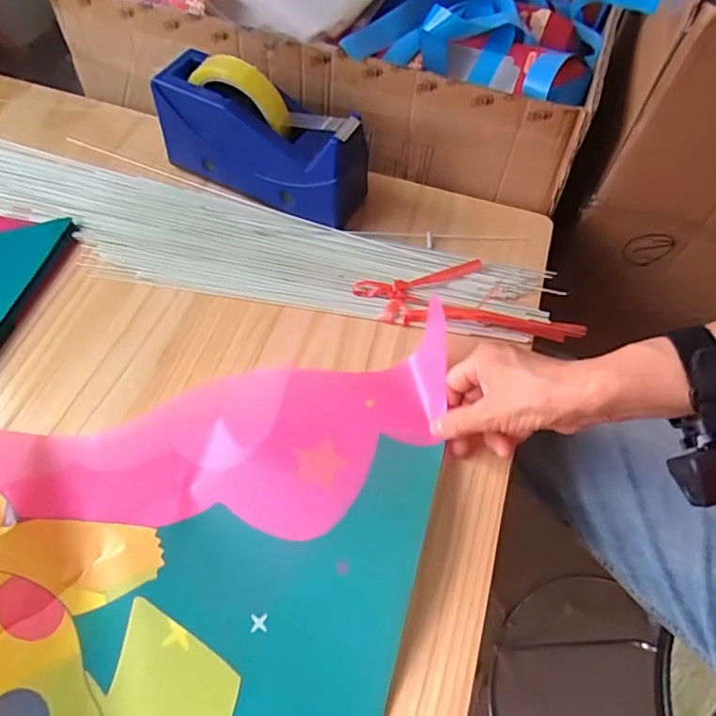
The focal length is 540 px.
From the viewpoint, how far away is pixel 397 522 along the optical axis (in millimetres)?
397

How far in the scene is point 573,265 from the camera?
0.632 meters

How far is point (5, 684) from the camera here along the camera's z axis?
12.75 inches

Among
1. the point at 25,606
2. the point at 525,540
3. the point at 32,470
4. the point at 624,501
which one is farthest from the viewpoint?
the point at 525,540

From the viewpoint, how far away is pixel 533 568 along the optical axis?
87.3 centimetres

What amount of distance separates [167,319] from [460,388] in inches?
10.53

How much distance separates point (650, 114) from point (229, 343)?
427 millimetres

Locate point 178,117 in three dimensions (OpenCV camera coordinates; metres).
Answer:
(-0.172, -0.230, 0.518)

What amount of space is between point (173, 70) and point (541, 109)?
34.3 centimetres

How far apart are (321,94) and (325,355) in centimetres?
29.0

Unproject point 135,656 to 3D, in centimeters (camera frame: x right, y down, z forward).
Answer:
(-14.3, 19.2, 34.7)

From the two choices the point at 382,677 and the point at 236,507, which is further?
the point at 236,507

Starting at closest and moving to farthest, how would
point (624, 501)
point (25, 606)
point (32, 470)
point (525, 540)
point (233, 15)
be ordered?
point (25, 606) < point (32, 470) < point (624, 501) < point (233, 15) < point (525, 540)

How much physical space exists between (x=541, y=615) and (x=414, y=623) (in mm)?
576

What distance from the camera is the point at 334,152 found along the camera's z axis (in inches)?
18.52

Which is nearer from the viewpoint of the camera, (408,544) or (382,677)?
(382,677)

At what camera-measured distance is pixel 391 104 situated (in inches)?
21.48

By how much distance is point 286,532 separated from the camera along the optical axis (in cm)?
38.5

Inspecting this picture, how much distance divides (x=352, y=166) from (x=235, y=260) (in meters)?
0.141

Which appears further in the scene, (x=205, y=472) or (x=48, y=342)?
(x=48, y=342)

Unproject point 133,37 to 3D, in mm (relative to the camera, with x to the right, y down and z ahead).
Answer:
(-246, -352, 594)

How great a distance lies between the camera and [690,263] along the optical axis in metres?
0.597

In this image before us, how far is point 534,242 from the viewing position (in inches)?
21.75
